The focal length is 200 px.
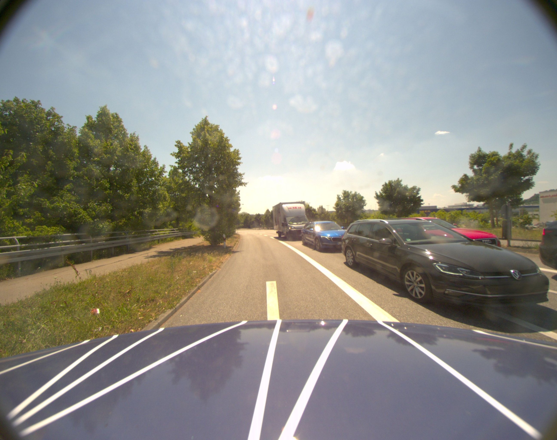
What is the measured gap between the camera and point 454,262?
3251mm

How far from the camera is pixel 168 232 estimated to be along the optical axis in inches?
699

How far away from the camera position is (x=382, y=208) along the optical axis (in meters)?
35.5

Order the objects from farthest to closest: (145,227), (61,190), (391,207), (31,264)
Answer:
1. (391,207)
2. (145,227)
3. (61,190)
4. (31,264)

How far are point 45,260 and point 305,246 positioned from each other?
11.0 meters

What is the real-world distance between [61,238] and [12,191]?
2.14 meters

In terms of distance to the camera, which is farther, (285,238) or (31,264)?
(285,238)

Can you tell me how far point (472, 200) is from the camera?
20.9 meters

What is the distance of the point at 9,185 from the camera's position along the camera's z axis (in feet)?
23.1

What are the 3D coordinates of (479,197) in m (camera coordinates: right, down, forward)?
(20.30, -2.45, 19.81)

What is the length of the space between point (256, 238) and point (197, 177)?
35.4ft

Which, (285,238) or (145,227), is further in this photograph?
(285,238)

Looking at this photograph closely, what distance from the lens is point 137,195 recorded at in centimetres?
1134

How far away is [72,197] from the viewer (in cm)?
914

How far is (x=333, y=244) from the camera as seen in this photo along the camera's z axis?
890 cm

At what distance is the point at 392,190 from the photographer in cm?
3374

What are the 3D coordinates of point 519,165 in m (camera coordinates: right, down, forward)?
(20.81, -4.91, 16.96)

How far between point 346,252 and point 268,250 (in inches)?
246

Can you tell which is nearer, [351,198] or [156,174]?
[156,174]

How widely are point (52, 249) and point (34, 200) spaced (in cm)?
185

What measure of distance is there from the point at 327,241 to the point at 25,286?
994 cm

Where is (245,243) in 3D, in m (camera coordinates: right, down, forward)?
(-2.92, 1.81, 16.79)

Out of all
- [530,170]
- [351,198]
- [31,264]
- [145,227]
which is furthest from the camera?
[351,198]
